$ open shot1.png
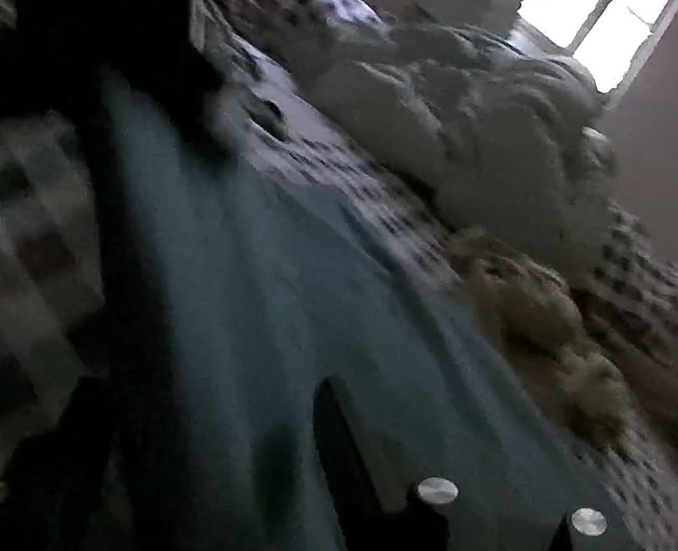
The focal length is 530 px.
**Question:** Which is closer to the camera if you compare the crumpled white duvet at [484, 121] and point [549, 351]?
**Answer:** point [549, 351]

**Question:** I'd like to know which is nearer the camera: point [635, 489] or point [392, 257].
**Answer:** point [392, 257]

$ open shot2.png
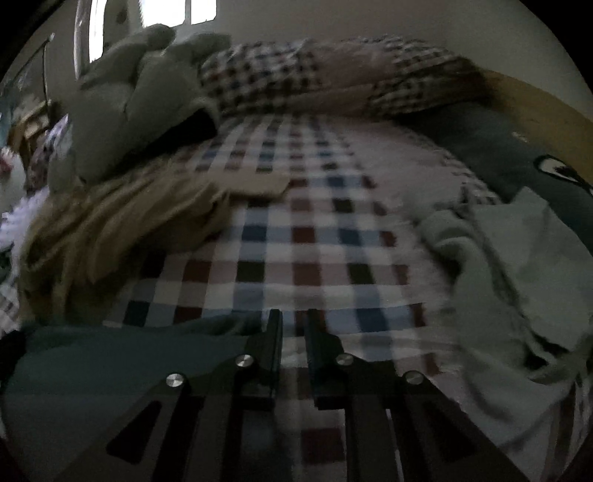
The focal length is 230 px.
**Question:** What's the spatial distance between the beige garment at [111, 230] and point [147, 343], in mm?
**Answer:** 98 mm

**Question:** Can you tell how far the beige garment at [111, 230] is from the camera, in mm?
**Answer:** 144 mm

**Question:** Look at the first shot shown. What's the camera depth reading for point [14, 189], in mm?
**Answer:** 229 mm

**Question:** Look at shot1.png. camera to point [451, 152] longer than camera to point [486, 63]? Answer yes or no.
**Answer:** no

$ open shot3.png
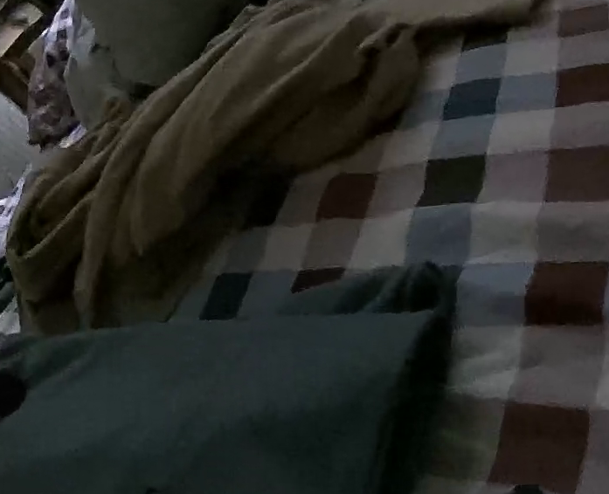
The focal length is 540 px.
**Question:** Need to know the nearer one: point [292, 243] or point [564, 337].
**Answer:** point [564, 337]

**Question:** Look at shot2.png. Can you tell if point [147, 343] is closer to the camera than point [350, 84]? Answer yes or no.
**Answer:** yes

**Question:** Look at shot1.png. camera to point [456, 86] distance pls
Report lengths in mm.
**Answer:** 861 mm

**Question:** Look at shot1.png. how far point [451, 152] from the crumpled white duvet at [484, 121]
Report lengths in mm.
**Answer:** 70 mm

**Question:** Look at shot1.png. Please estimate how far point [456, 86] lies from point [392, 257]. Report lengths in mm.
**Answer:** 607 mm

